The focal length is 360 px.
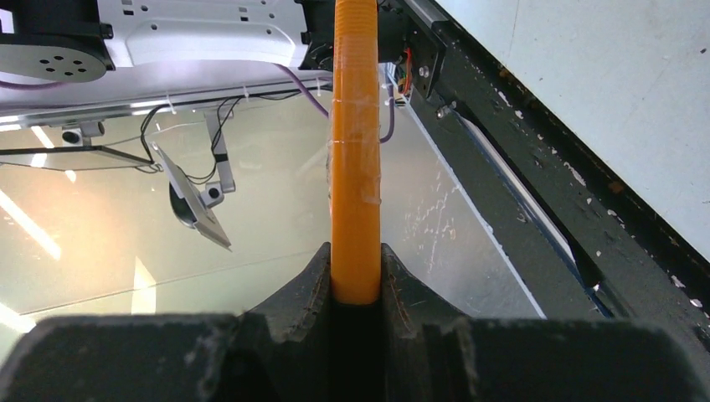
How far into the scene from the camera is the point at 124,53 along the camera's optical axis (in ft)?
1.125

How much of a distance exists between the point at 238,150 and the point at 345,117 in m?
1.217

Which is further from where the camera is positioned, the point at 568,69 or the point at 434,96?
the point at 434,96

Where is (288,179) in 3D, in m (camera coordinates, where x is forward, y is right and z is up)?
(1.432, -0.277, 0.086)

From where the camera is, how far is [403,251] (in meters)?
0.638

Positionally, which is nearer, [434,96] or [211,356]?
[211,356]

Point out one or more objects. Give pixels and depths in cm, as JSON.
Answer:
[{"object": "knife", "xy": [356, 167], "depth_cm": 11.5}]

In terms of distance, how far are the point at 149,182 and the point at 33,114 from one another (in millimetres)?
535

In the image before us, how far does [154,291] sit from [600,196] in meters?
1.660

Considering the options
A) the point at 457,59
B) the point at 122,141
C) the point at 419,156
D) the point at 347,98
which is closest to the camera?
the point at 347,98

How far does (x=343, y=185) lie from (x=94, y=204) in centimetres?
140.0

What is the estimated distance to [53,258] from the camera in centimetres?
126.1

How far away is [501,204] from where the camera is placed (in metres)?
0.352

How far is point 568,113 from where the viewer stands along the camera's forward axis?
26.3 centimetres

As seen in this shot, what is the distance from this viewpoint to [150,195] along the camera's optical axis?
4.078ft

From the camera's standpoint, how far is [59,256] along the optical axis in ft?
4.158

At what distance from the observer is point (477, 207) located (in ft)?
1.280

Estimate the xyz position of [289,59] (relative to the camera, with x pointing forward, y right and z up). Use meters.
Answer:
(0.424, -0.081, 0.167)
